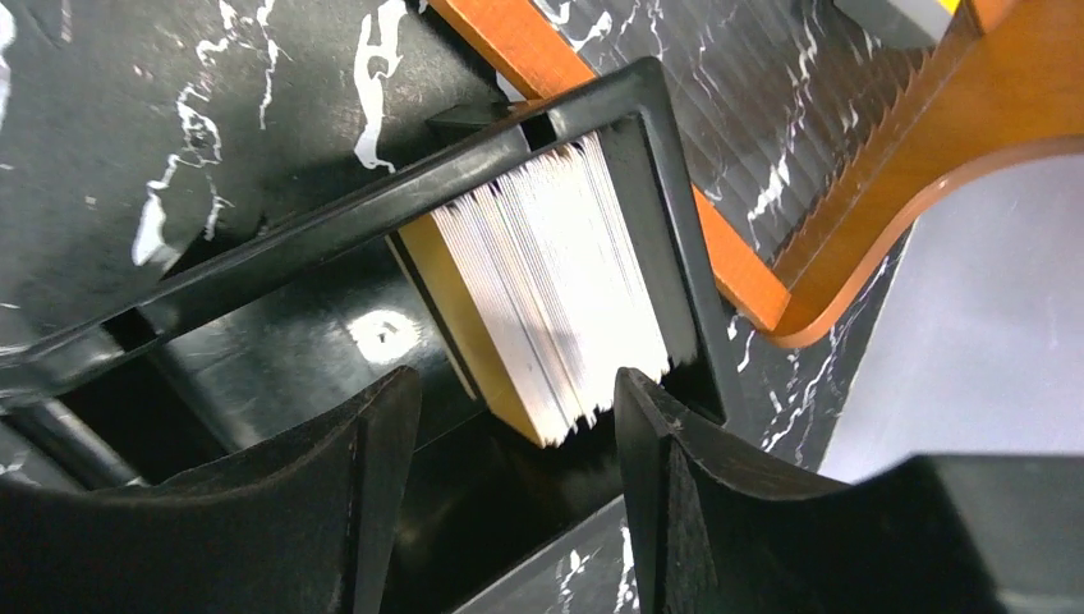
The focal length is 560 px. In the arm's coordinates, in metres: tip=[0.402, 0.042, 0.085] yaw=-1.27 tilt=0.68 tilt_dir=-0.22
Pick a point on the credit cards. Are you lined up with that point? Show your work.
Credit cards: at (550, 301)
Where the gripper would land, going straight down: (498, 360)
Error right in the image ≈ 0.015 m
Error up in the image ≈ 0.016 m
Image right, in the arm's axes = (cos(yaw), sin(yaw)) = (cos(-1.27), sin(-1.27)) = (0.296, -0.955)
Image up, in the arm's axes = (-sin(yaw), cos(yaw)) = (0.955, 0.296)
Move = error right × image right + error up × image up = 0.015 × (0.296, -0.955) + 0.016 × (0.955, 0.296) = (0.020, -0.010) m
Goal = tip + move = (0.402, 0.042) + (0.020, -0.010) = (0.422, 0.032) m
Length of the move = √(0.020² + (-0.010)²) = 0.022 m
Lined up (within 0.02 m)? 0.022 ≥ 0.02, so no
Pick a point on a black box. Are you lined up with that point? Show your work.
Black box: at (665, 205)
Where the gripper would land, going straight down: (498, 360)
Error right in the image ≈ 0.040 m
Error up in the image ≈ 0.044 m
Image right, in the arm's axes = (cos(yaw), sin(yaw)) = (cos(-1.27), sin(-1.27)) = (0.296, -0.955)
Image up, in the arm's axes = (-sin(yaw), cos(yaw)) = (0.955, 0.296)
Move = error right × image right + error up × image up = 0.040 × (0.296, -0.955) + 0.044 × (0.955, 0.296) = (0.054, -0.025) m
Goal = tip + move = (0.402, 0.042) + (0.054, -0.025) = (0.456, 0.017) m
Length of the move = √(0.054² + (-0.025)²) = 0.060 m
Lined up (within 0.02 m)? 0.060 ≥ 0.02, so no
